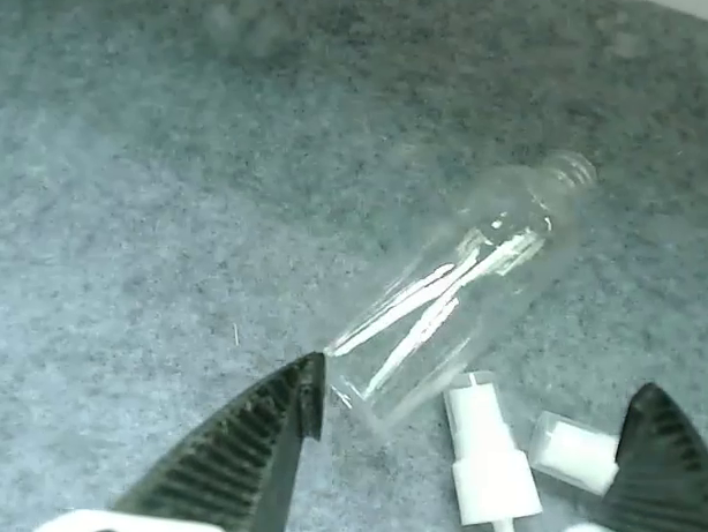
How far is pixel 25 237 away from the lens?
8.06 inches

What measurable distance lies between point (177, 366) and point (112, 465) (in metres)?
0.036

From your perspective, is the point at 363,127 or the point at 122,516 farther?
the point at 363,127

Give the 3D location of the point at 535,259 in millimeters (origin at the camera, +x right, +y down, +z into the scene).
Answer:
(68, -3, 192)

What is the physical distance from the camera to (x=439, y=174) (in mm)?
208

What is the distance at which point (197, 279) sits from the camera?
19.6cm

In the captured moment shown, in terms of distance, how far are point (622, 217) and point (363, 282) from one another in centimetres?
10.1

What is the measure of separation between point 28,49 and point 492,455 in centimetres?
26.2

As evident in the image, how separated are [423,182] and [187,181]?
9.5 cm

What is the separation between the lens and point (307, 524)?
163 mm

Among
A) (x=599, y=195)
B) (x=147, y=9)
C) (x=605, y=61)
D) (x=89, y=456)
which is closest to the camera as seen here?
(x=89, y=456)

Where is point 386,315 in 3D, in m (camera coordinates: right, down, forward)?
(0.012, 0.018, 0.187)

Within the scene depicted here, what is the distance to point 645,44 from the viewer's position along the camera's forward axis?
0.225 metres

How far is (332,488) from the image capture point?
0.546ft

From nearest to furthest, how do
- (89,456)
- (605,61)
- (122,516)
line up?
(122,516) → (89,456) → (605,61)

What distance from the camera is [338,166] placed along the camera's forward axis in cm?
21.2

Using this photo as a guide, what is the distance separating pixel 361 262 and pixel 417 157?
2.02 inches

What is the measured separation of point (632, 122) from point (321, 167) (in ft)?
0.422

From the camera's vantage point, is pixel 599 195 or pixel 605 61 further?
pixel 605 61

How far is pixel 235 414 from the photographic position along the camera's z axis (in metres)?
0.100

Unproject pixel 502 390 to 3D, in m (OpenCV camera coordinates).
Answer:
(0.050, 0.042, 0.175)

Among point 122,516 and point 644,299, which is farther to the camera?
point 644,299

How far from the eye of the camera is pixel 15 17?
9.86 inches
